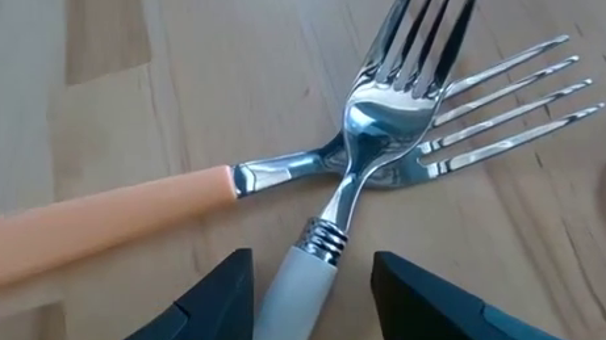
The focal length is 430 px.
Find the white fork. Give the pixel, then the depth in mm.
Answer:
[304,302], 95 mm

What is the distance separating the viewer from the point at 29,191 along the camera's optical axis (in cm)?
11.8

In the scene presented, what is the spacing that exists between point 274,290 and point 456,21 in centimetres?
8.8

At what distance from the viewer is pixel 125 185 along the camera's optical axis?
11.6 centimetres

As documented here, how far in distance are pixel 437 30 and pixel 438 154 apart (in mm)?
35

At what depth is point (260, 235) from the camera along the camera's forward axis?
0.110m

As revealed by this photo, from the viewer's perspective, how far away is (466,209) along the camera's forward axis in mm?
108

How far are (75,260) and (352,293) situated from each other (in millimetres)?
74

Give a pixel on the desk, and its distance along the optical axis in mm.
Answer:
(1, 76), 131 mm

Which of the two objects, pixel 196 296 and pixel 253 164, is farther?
pixel 253 164

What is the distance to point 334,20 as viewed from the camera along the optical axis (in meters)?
0.128

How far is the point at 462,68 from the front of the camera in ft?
0.394

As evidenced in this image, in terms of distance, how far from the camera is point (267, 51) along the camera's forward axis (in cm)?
12.6

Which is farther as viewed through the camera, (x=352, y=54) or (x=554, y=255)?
(x=352, y=54)

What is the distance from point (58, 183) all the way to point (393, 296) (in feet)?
0.316

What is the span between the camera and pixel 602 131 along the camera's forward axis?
112 mm

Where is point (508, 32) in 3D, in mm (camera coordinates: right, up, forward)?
(57, 38, 122)

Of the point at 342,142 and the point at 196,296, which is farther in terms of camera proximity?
the point at 342,142

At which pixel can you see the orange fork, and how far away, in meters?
(54, 236), 0.106 meters

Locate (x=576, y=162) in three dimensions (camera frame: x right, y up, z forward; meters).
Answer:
(0.069, 0.002, 0.110)
